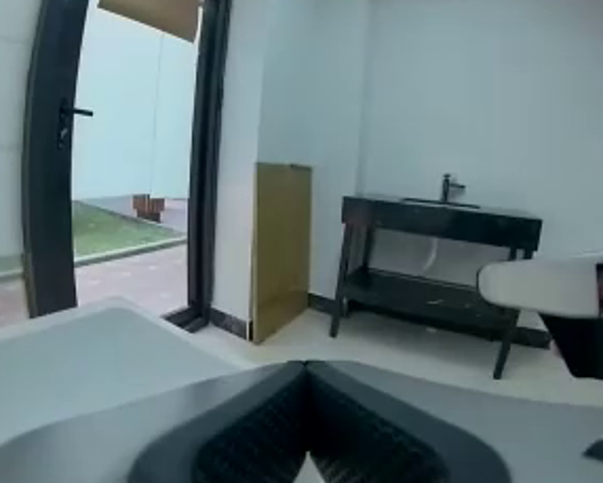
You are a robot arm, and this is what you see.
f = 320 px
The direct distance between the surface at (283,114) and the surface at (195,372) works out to 1.5 metres.
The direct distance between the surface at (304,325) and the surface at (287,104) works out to 1.4 metres.
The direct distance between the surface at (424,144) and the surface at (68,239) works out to 2.1 metres.
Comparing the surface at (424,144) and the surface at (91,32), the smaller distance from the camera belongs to the surface at (91,32).
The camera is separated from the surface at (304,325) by 2.1 metres.
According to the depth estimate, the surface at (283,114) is 1.8 metres from the camera.
